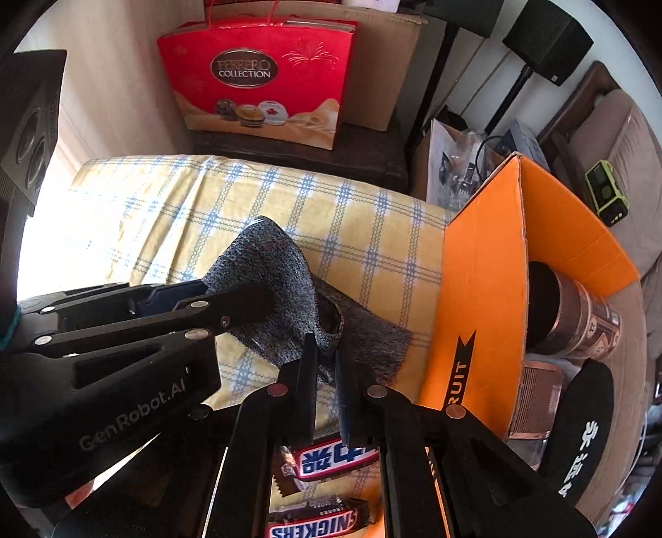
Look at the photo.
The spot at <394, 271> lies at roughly 17.0 cm from the camera.
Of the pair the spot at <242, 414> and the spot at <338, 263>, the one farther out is the spot at <338, 263>.
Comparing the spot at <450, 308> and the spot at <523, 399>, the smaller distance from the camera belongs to the spot at <523, 399>.
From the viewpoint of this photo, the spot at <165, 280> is 15.0 cm away.
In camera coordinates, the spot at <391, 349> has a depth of 14.0 cm.
